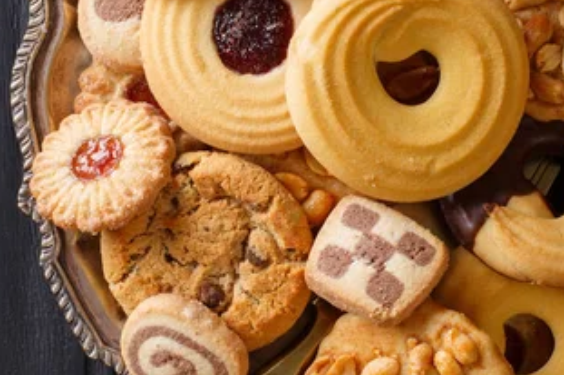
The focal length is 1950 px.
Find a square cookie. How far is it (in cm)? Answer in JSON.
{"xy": [374, 261], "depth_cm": 49.6}
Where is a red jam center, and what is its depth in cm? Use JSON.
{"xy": [252, 29], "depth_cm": 50.5}
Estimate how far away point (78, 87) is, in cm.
53.1
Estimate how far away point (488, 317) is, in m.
0.52
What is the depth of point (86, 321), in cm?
53.4
